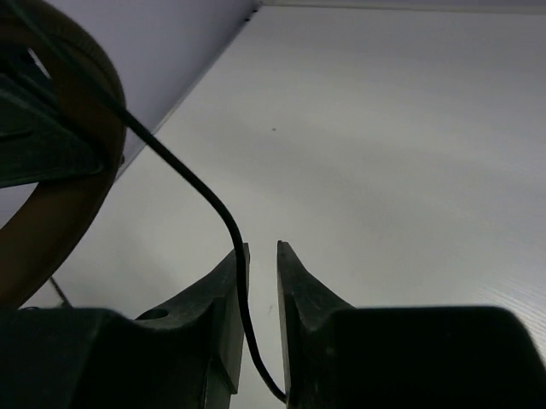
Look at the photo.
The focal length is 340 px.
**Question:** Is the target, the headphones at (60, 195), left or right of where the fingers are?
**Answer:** Easy: left.

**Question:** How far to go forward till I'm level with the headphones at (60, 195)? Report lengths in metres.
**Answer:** Approx. 0.028 metres.

